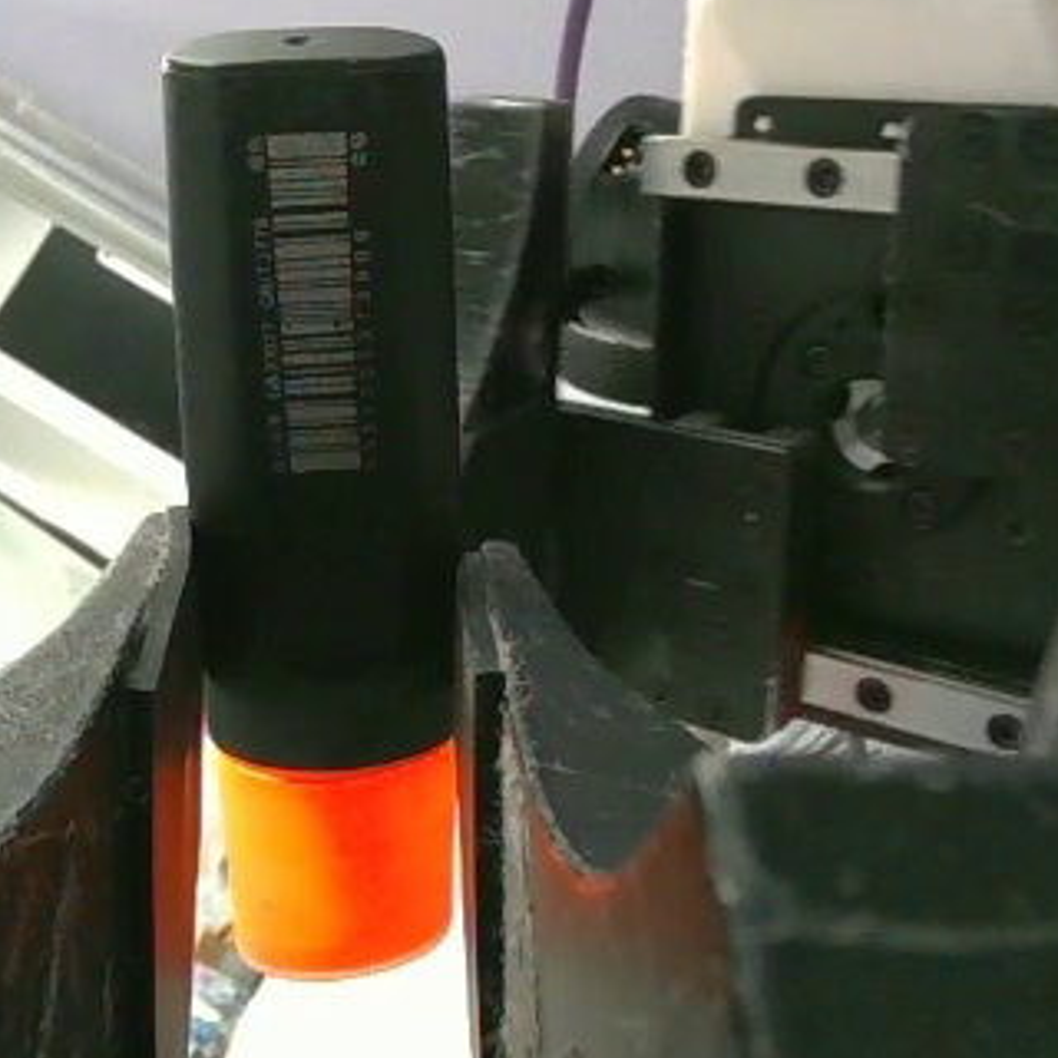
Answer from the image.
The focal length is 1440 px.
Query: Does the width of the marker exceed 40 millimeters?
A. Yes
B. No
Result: B. No
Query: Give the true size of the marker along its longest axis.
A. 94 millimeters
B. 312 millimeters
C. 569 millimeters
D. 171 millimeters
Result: A. 94 millimeters
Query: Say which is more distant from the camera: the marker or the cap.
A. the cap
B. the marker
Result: A. the cap
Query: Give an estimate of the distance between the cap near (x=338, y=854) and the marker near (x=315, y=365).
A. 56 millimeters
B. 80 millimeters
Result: A. 56 millimeters
